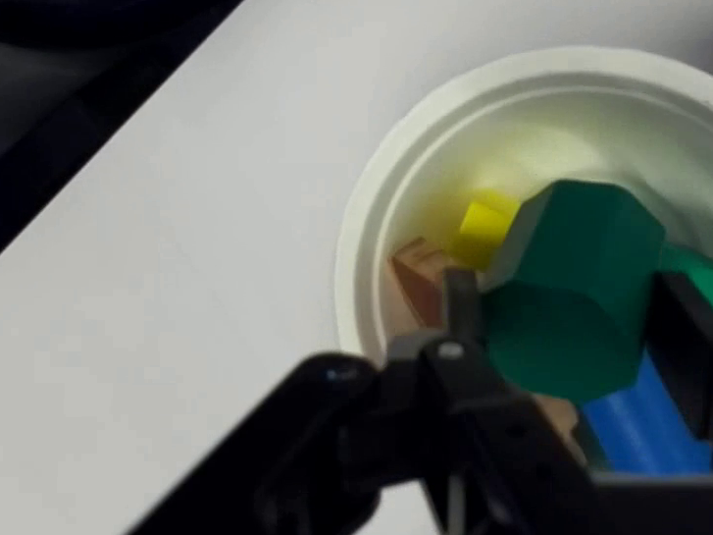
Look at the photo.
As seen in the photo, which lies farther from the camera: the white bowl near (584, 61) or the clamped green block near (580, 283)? white bowl
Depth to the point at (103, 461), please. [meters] 0.400
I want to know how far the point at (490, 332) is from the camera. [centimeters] 16.5
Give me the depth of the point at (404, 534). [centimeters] 32.5
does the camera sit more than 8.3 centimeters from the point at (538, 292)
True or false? True
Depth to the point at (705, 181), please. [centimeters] 21.6
